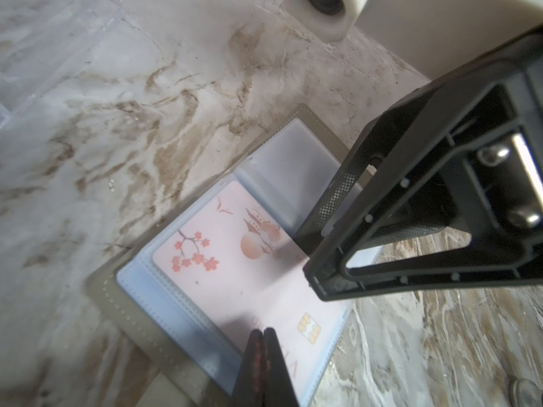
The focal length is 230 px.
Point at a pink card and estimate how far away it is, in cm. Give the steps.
Location: (231, 260)
Opposite edges: (191, 217), (323, 352)
Apparent size = √((323 - 191)² + (352 - 217)²) = 189 px
True size ≈ 8.6 cm
Distance from the camera = focal length × true size / apparent size = 230 × 8.6 / 189 = 10.5 cm
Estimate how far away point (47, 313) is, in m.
0.082
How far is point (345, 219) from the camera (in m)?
0.085
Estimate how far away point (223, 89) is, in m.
0.157
